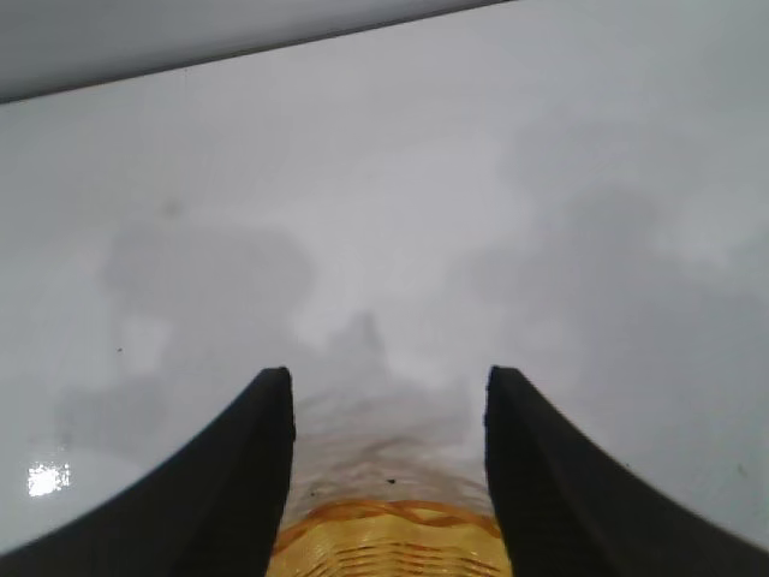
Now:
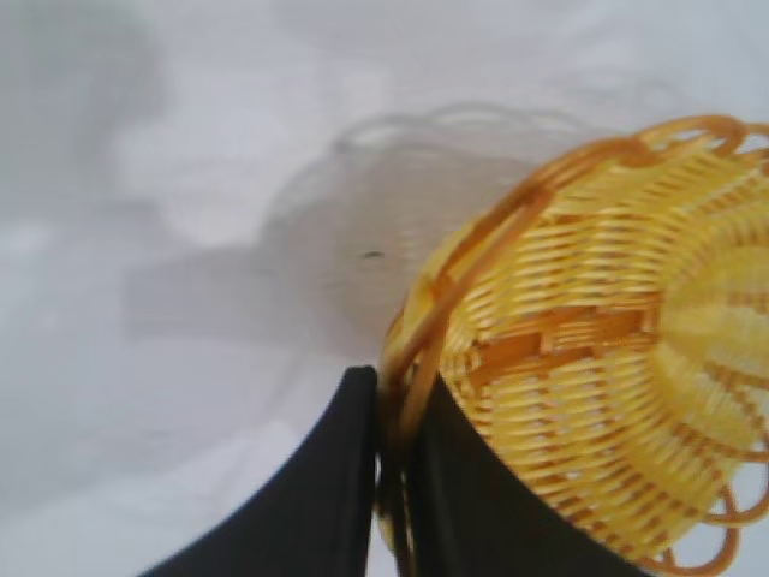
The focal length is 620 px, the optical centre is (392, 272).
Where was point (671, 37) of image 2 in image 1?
[700, 282]
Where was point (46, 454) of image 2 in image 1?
out of view
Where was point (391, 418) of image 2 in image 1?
on the gripper
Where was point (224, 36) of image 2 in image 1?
[327, 329]
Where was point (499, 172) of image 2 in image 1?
hidden
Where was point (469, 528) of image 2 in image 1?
on the gripper
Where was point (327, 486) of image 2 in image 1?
on the gripper
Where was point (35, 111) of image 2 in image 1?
[212, 389]
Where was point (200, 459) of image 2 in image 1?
out of view
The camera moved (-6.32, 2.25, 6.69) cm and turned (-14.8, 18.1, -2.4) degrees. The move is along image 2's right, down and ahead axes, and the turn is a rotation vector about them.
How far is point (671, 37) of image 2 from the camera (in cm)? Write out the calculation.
Same point in image 1: (700, 282)
Lens distortion: small
With the camera's turn undone = (700, 282) rotated by (14.8, -18.1, 2.4) degrees = (489, 133)
Disparity in x = 489 - 671 = -182 px
Pixels from centre = 489 - 392 = 97 px
Depth = (focal length · move right - pixels from centre · move ahead) / disparity = (620 · (-6.32) - 97 · 6.69) / (-182) = (-3918.4 - 648.93) / (-182) = -4567.33 / (-182) = 25.1 cm
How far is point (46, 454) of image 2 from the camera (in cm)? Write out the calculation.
Same point in image 1: out of view, so can't triangulate
Depth by eye ≈ 18.1 cm
